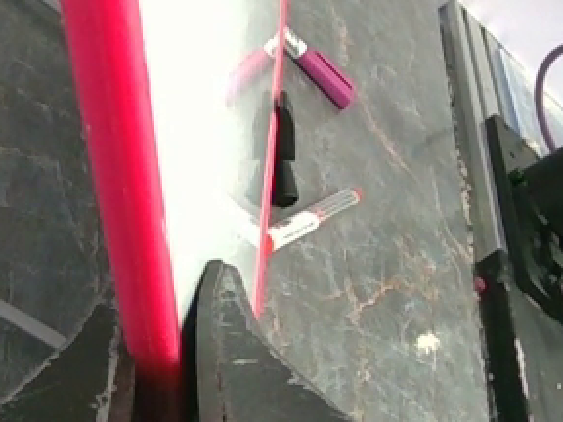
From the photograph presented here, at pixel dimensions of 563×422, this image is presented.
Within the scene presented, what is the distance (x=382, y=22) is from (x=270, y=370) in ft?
1.926

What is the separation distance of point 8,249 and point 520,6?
726 millimetres

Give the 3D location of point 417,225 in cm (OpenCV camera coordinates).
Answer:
(7.5, 0.8, 49.8)

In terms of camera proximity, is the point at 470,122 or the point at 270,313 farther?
the point at 470,122

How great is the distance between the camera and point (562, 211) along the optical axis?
609 mm

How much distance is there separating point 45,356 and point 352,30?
0.409 m

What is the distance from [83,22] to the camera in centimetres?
6.8

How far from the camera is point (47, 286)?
26.1 cm

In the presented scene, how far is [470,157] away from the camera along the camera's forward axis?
0.654 meters

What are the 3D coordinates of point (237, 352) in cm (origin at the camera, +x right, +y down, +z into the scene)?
(-0.6, 1.7, 10.1)

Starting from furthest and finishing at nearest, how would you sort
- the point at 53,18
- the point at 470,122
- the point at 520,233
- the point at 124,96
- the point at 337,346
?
1. the point at 470,122
2. the point at 520,233
3. the point at 337,346
4. the point at 53,18
5. the point at 124,96

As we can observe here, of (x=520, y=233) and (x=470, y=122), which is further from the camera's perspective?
(x=470, y=122)

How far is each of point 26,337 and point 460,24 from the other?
26.07 inches

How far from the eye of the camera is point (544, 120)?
818mm

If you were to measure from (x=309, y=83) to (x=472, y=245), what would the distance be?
0.560 ft

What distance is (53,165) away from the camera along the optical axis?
29.2cm

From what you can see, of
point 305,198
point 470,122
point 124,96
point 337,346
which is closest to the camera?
point 124,96

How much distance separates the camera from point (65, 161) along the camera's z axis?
0.978 ft

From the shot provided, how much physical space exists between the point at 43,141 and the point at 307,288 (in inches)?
5.40

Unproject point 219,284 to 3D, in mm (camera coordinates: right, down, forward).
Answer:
(-10, 11, 129)

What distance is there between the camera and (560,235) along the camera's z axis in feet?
2.031

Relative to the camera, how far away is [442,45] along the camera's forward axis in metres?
0.787
